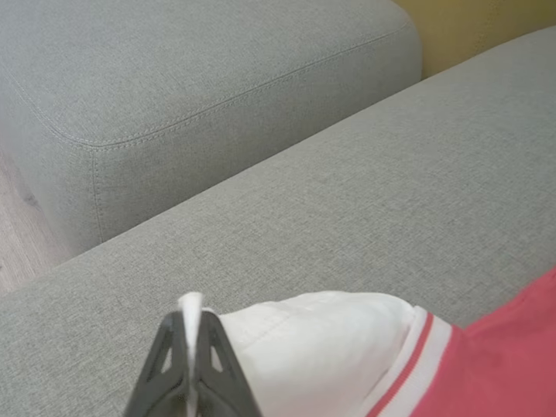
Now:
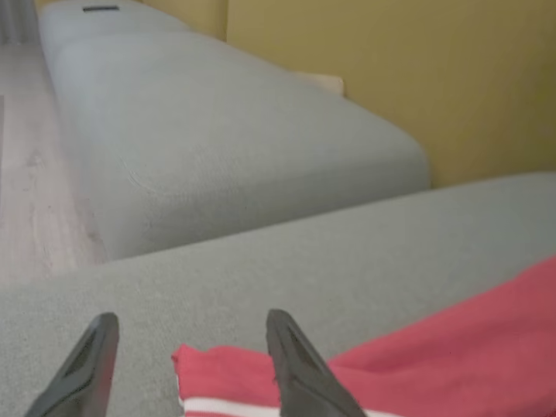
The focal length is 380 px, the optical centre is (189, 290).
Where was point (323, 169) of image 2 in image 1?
[300, 66]
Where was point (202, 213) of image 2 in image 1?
[158, 159]
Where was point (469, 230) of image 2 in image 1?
[525, 127]
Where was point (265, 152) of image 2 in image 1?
[222, 56]
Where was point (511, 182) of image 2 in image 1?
[535, 44]
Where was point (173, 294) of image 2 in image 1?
[154, 322]
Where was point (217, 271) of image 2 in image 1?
[208, 264]
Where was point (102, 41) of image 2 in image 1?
out of view
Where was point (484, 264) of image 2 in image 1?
out of view
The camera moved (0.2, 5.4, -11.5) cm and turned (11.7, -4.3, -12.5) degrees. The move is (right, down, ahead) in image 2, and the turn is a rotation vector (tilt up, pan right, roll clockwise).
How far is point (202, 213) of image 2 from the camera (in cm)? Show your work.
In image 1: (158, 159)
Lens distortion: small
Without the rotation = (158, 159) rotated by (-11.7, 4.3, 12.5) degrees = (207, 240)
Shift in y = 240 - 213 = 27 px
Pixels from centre = 240 - 290 = -50 px
Depth = (focal length * move down - pixels from centre * move ahead) / shift = (380 * 5.4 - (-50) * (-11.5)) / 27 = (2052 - 575) / 27 = 1477 / 27 = 54.7 cm
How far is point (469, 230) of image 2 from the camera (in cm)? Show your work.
In image 1: (525, 127)
Lens distortion: too large to triangulate
Depth by eye ~ 38.6 cm
